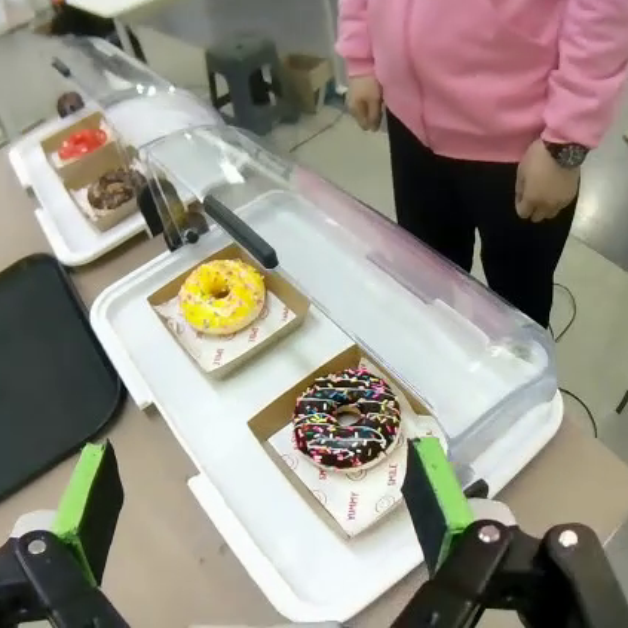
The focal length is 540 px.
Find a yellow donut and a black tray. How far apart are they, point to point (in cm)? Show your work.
Yellow donut: at (224, 293), depth: about 59.7 cm
Black tray: at (20, 386), depth: about 57.7 cm
Difference in the image plane: about 27.4 cm
Depth difference = 59.7 - 57.7 = 2.0 cm
Straight-line distance = sqrt(difference in the image plane^2 + depth difference^2) = sqrt(27.4^2 + 2.0^2) = 27.5 cm
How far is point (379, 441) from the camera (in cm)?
42.5
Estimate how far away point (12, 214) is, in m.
0.828
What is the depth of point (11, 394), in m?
0.572
